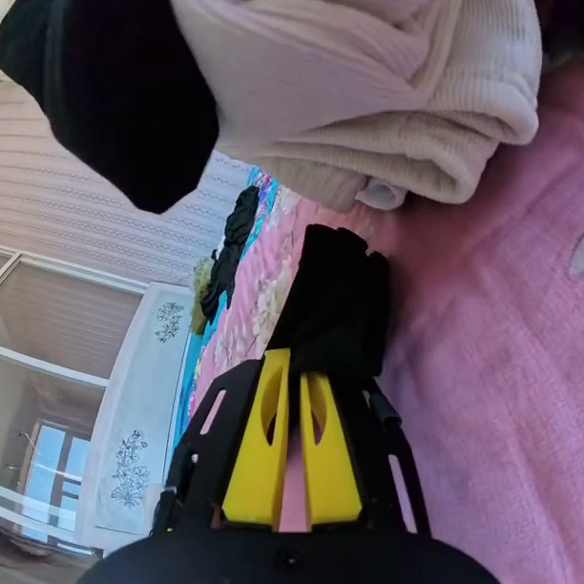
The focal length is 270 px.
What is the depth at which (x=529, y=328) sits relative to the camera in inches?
3.51

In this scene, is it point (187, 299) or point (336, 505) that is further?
point (187, 299)

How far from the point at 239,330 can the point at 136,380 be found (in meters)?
1.323

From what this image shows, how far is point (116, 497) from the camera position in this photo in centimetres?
95.7

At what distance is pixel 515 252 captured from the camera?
0.106 meters

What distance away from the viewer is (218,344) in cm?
81.1

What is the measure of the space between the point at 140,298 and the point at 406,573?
2542 millimetres

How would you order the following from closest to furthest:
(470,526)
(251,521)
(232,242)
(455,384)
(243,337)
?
1. (251,521)
2. (470,526)
3. (455,384)
4. (243,337)
5. (232,242)

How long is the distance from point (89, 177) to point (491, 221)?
2.193 metres

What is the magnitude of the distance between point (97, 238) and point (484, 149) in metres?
2.358

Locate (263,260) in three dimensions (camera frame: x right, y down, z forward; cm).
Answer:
(-6.0, -6.9, 57.5)

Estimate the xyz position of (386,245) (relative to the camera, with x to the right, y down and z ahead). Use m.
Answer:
(0.073, -0.038, 0.203)

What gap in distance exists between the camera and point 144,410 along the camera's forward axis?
1.387 meters

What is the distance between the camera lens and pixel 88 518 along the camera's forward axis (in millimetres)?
807

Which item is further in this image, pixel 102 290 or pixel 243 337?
pixel 102 290

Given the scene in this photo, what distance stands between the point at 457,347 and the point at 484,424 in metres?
0.042

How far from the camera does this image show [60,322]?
5.926 ft

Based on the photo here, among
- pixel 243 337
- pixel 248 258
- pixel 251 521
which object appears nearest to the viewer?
pixel 251 521

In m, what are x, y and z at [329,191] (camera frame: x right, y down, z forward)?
(0.020, -0.055, 0.141)

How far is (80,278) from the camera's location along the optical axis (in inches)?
73.78

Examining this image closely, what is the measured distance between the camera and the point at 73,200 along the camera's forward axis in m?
1.555

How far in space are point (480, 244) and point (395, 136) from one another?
7.8cm

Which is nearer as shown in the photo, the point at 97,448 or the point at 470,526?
the point at 470,526
